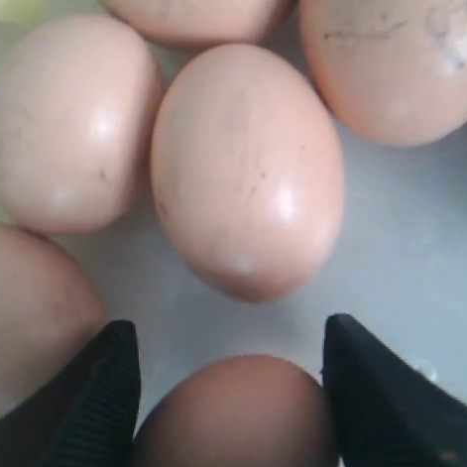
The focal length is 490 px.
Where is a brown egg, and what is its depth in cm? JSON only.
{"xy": [250, 415], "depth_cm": 9.2}
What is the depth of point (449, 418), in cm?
7.3
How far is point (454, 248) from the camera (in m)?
0.130
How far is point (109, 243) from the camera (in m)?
0.156
